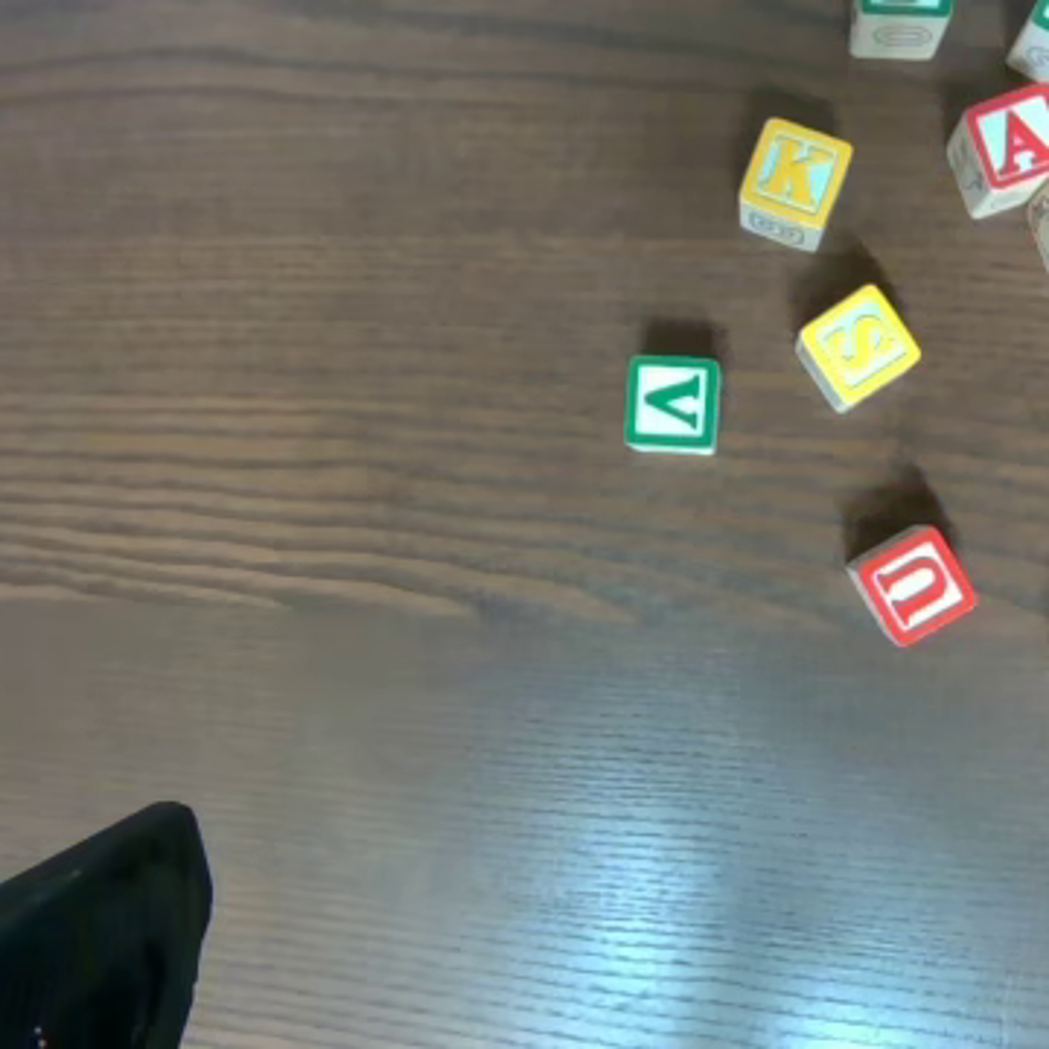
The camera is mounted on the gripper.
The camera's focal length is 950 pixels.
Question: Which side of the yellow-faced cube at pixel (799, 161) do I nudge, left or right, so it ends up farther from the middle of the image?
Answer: left

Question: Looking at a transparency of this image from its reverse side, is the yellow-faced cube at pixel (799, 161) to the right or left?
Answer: left

